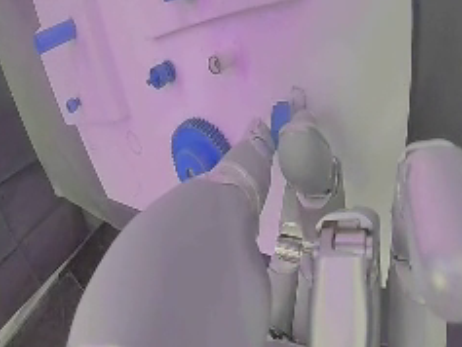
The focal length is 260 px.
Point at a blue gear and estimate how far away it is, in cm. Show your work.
Location: (199, 145)
Opposite edges: (175, 167), (215, 127)
Apparent size = √((215 - 175)² + (167 - 127)²) = 57 px
Actual size ≈ 4.3 cm
Depth = focal length × actual size / apparent size = 260 × 4.3 / 57 = 19.6 cm
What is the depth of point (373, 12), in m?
0.10
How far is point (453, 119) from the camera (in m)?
0.11
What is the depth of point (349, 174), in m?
0.15
